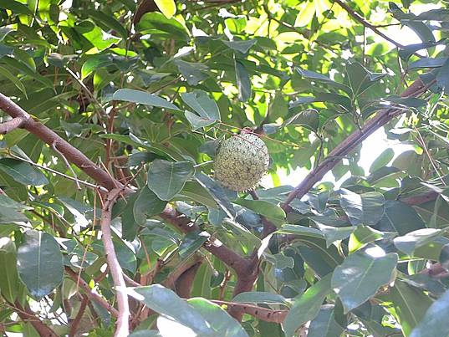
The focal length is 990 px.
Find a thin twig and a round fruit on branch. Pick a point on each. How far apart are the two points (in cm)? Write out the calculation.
Thin twig: pixel (75, 324), depth ≈ 182.3 cm
Round fruit on branch: pixel (241, 161), depth ≈ 176.6 cm
Gap in the image plane ≈ 42.9 cm
Depth gap = 182.3 - 176.6 = 5.7 cm
Distance = √(gap in the image plane² + depth gap²) = √(42.9² + 5.7²) = 43.3 cm
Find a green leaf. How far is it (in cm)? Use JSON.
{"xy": [180, 323], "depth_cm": 116.1}
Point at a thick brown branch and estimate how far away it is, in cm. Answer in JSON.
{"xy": [114, 271], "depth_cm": 130.4}
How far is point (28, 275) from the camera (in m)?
1.489
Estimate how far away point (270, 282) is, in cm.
180.2
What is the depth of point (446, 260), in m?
1.277
